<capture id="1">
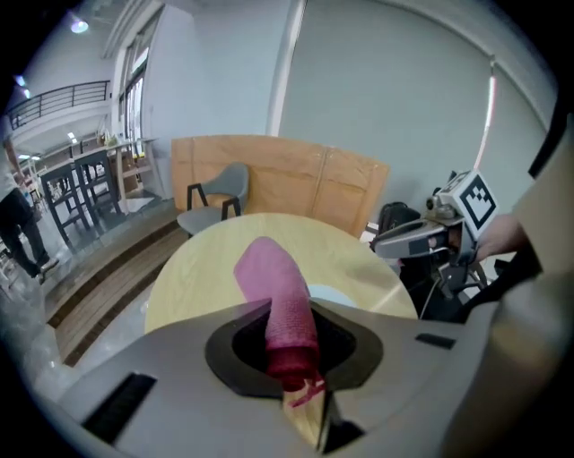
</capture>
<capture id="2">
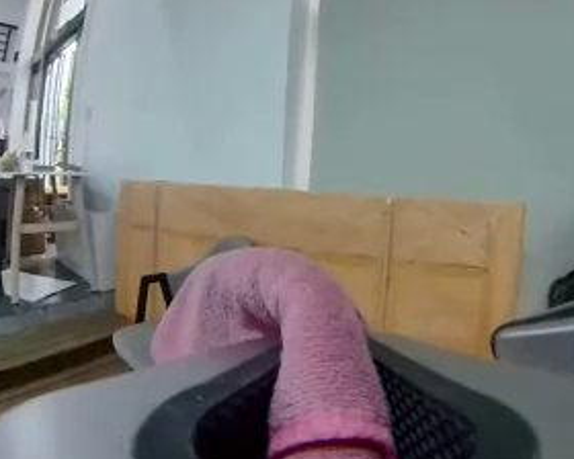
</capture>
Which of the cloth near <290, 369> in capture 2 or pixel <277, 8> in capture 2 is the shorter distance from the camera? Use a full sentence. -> Depth-wise, of the cloth near <290, 369> in capture 2 and pixel <277, 8> in capture 2, the nearer is the cloth near <290, 369> in capture 2.
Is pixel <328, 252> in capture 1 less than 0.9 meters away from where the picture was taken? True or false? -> true
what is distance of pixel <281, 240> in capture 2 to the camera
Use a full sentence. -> The distance between the lens and pixel <281, 240> in capture 2 is 1.220 meters.
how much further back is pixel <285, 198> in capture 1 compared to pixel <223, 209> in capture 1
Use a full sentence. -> Depth-wise, pixel <285, 198> in capture 1 exceeds pixel <223, 209> in capture 1 by 0.249 meters.
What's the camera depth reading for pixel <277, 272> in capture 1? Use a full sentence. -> Pixel <277, 272> in capture 1 lies at roughly 0.107 meters from the camera.
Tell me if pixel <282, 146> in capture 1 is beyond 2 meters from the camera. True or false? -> false
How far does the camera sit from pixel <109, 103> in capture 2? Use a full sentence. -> Measured from the camera, pixel <109, 103> in capture 2 is 2.052 meters away.
